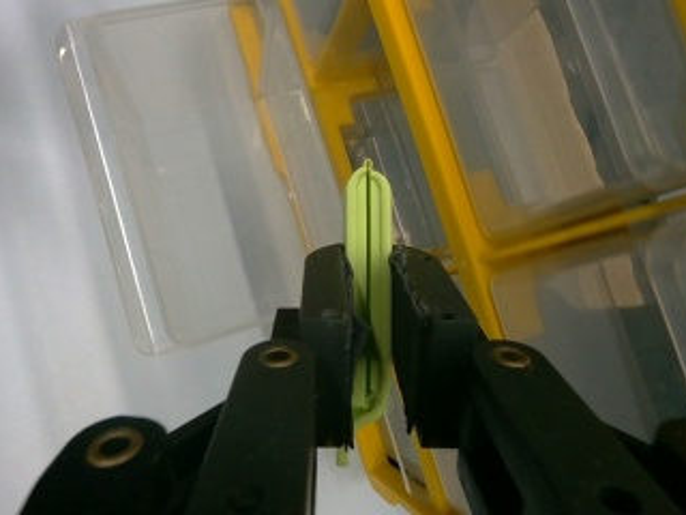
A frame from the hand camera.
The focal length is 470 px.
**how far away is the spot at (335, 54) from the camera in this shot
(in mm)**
238 millimetres

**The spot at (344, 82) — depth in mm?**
258 millimetres

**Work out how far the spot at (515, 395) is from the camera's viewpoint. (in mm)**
63 millimetres

